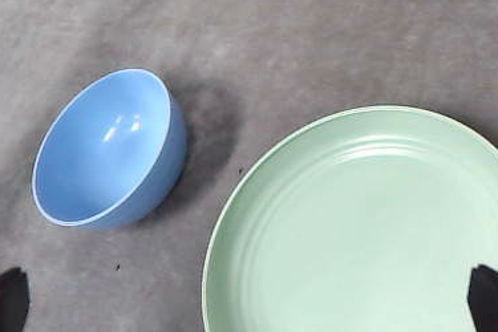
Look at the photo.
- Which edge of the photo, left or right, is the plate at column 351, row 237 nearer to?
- Right
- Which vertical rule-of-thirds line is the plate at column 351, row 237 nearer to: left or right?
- Right
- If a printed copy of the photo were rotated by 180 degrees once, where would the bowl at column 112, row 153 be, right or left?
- Right
